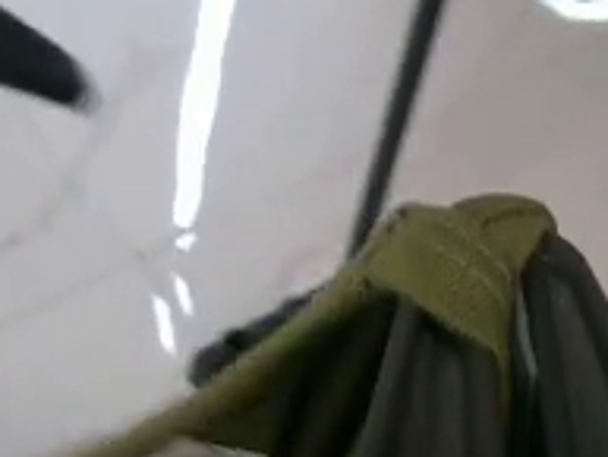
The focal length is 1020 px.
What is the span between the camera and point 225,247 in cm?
119.3

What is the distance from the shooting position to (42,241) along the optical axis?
116.7 cm

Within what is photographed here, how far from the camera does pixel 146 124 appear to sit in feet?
4.232

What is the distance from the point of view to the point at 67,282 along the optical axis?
114.0 centimetres

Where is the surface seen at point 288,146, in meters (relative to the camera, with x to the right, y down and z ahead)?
(-0.017, -0.104, 1.301)

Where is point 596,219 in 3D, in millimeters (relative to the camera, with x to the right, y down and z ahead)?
(384, -14, 1302)

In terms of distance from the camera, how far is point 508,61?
146.1 cm

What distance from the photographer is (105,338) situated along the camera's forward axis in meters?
1.102

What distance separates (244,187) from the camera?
1252 millimetres

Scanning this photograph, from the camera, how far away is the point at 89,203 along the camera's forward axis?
120.6 centimetres

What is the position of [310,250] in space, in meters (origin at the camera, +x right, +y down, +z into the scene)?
(0.010, 0.026, 1.205)

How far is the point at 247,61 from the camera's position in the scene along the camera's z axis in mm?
1380
